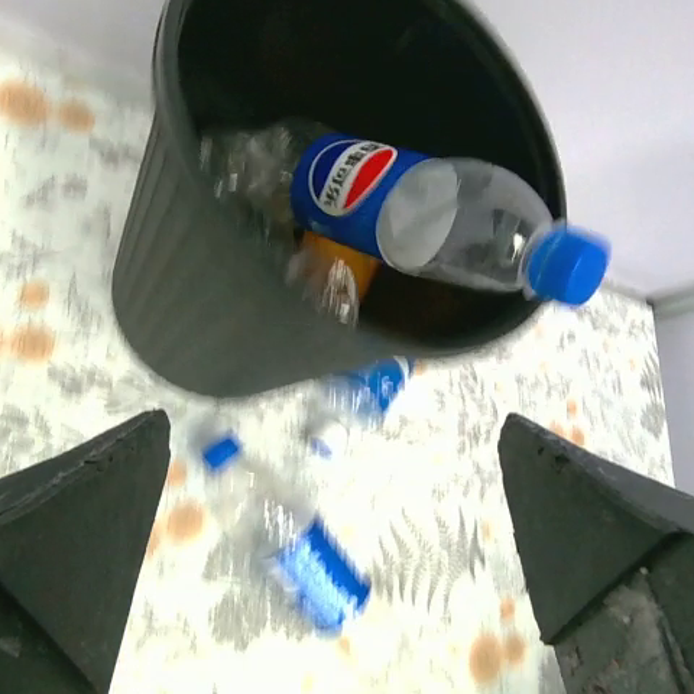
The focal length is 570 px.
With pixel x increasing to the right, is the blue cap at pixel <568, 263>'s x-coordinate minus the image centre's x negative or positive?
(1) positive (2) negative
(1) positive

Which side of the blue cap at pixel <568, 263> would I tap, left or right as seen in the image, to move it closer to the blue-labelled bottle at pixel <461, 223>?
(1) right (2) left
(1) right

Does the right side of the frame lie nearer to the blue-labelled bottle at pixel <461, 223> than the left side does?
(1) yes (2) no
(1) yes

